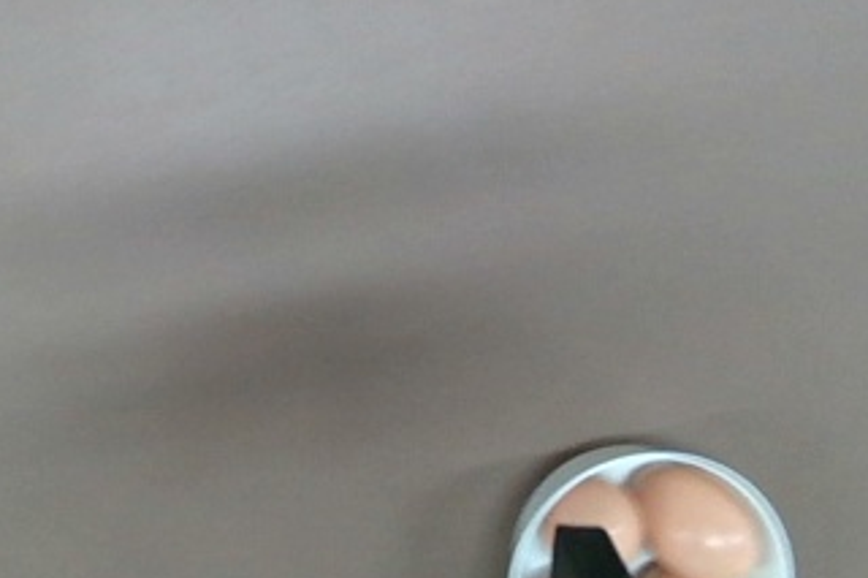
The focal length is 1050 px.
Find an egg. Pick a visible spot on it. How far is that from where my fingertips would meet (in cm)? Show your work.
Where the fingertips would meet: at (252, 546), depth ≈ 16.4 cm
Egg: at (703, 533), depth ≈ 43.8 cm
Ahead = object depth − fingertip depth = 43.8 − 16.4 = 27.4 cm
Right of the fingertips ≈ 17.1 cm
Down from the fingertips ≈ 9.5 cm
Straight-line distance = √(ahead² + right² + down²) = √(27.4² + 17.1² + 9.5²) = 33.7 cm
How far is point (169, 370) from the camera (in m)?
0.47
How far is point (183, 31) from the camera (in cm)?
46.2
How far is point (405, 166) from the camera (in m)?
0.47
